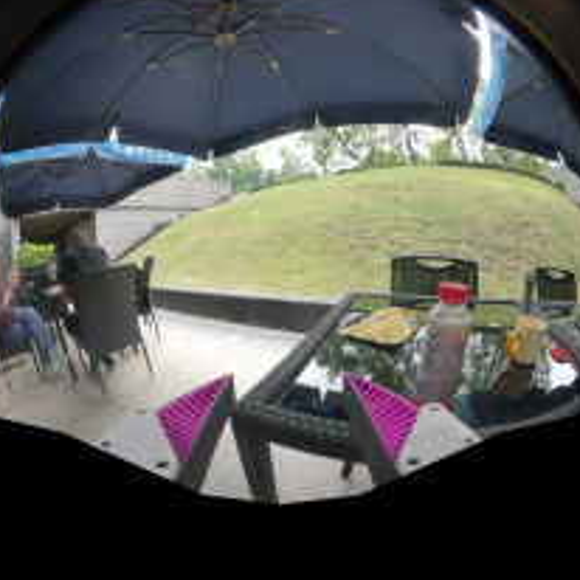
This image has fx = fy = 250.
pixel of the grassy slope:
(x=361, y=226)
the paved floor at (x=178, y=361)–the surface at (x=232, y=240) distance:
347 centimetres
